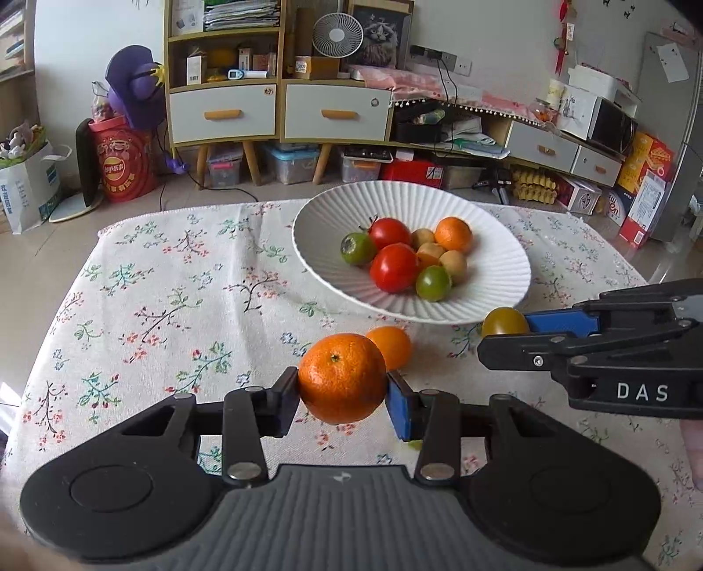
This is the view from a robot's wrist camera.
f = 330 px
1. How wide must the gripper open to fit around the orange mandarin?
3.8 centimetres.
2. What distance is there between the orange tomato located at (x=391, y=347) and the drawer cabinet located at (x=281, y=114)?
102.4 centimetres.
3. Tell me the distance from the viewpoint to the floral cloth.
25.3 centimetres.
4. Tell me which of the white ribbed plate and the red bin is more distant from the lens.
The red bin.
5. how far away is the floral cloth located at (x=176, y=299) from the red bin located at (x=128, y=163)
109.3 centimetres.
